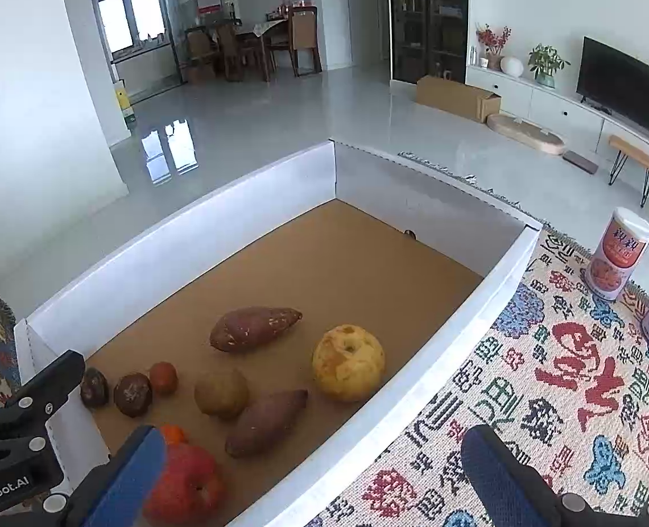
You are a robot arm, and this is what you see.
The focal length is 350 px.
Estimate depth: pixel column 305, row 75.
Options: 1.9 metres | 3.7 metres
3.7 metres

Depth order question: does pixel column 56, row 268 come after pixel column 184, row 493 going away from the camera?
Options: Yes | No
Yes

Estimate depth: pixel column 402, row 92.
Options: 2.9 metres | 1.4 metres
2.9 metres

